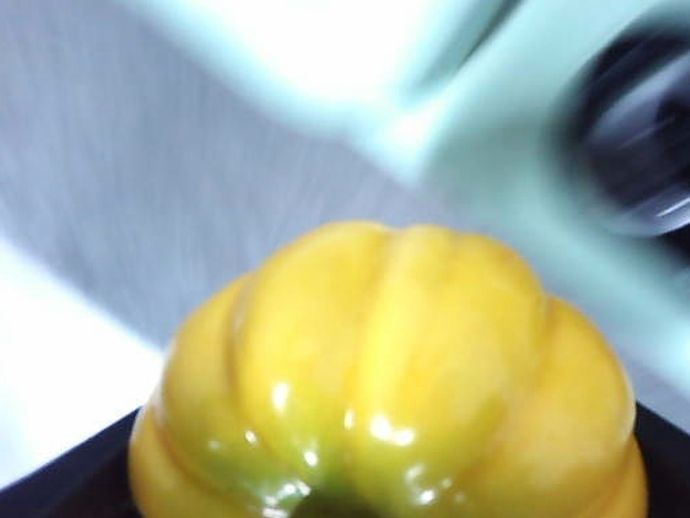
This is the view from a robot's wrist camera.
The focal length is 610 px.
what is distance of the spot at (627, 355) to the camera
In millimetres, please. Approximately 218 mm.
distance from camera to the spot at (619, 93) (millimetres)? Approximately 136 mm.
Which object lies further away from the lens, the spot at (489, 6) or the spot at (236, 221)? The spot at (236, 221).
How far does the spot at (565, 193) lie from the point of view of this shot (millimetres)? Approximately 149 mm.
When you look at this photo, can you tell me which of the two, the spot at (658, 12) or the spot at (255, 209), is positioned farther away from the camera that took it? The spot at (255, 209).
